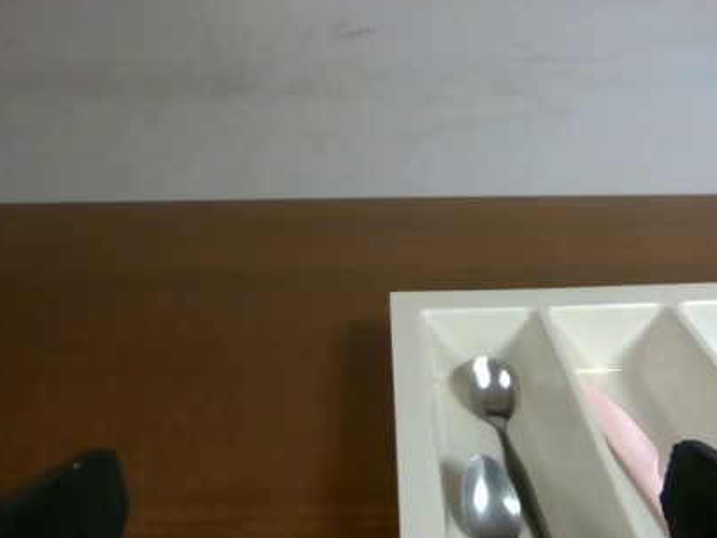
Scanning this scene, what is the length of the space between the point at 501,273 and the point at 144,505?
313mm

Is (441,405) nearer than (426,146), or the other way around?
(441,405)

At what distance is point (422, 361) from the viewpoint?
1.008ft

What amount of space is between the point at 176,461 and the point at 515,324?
0.212 m

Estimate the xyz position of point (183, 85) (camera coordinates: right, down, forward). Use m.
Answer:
(-0.172, -0.182, 0.577)

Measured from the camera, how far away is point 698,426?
289 millimetres

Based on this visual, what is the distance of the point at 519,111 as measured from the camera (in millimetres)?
568

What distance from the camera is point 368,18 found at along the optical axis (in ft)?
1.764

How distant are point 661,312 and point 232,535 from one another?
275 mm

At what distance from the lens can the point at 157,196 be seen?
2.080 ft

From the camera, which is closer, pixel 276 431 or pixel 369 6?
pixel 276 431

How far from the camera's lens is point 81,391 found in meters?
0.377

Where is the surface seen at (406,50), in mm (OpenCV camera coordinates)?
(47, -210, 548)

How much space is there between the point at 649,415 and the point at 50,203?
24.46 inches

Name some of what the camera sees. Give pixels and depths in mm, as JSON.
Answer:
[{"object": "pale wall", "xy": [398, 60], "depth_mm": 553}]

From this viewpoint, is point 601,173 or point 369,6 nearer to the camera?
point 369,6

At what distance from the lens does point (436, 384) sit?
1.164ft

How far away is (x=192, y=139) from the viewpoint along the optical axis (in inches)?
23.71
